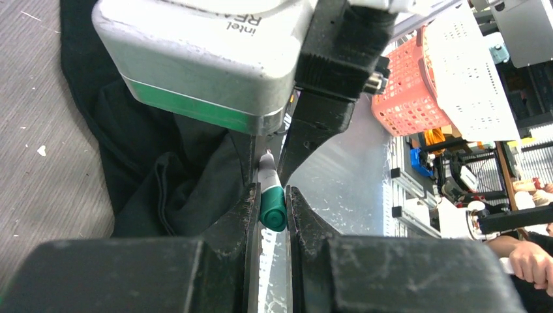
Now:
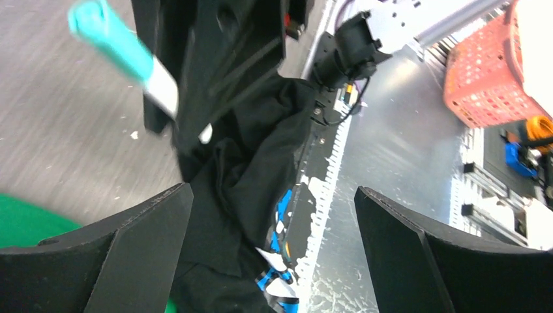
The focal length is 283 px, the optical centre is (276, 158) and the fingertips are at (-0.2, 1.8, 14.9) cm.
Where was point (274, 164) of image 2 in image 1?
[225, 180]
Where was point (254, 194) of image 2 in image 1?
[204, 215]
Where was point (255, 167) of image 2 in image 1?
[204, 185]
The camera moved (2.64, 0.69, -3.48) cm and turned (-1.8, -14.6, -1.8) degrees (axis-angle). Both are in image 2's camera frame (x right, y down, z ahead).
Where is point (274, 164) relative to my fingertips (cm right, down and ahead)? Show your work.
In image 1: (225, 180)
Lens distortion: small
With the camera's turn undone = (225, 180) rotated by (1.8, 14.6, 1.8) degrees = (297, 170)
Shift in x = 297 - 274 = 23 px
Pixels from centre = 297 - 276 = 21 px
Depth = (focal length * move right - pixels from centre * move ahead) / shift = (283 * 2.64 - 21 * (-3.48)) / 23 = (747.12 - (-73.08)) / 23 = 820.2 / 23 = 35.7 cm
Right of the camera = (x - centre x) * depth / focal length = (274 - 276) * 35.7 / 283 = -0.3 cm
Down from the camera = (y - centre y) * depth / focal length = (164 - 158) * 35.7 / 283 = 0.8 cm
Offset = (right, down, depth) - fingertips = (-0.3, 0.8, 35.7) - (-0.2, 1.8, 14.9) = (-0.1, -1.0, 20.8) cm
Between the fingers? no
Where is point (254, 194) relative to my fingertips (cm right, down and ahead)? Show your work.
In image 1: (204, 215)
Lens distortion: small
With the camera's turn undone = (204, 215) rotated by (1.8, 14.6, 1.8) degrees = (276, 203)
Shift in x = 276 - 254 = 22 px
Pixels from centre = 276 - 276 = 0 px
Depth = (focal length * move right - pixels from centre * move ahead) / shift = (283 * 2.64 - 0 * (-3.48)) / 22 = (747.12 - 0) / 22 = 747.12 / 22 = 34.0 cm
Right of the camera = (x - centre x) * depth / focal length = (254 - 276) * 34.0 / 283 = -2.6 cm
Down from the camera = (y - centre y) * depth / focal length = (194 - 158) * 34.0 / 283 = 4.3 cm
Offset = (right, down, depth) - fingertips = (-2.6, 4.3, 34.0) - (-0.2, 1.8, 14.9) = (-2.4, 2.5, 19.1) cm
Between the fingers? no
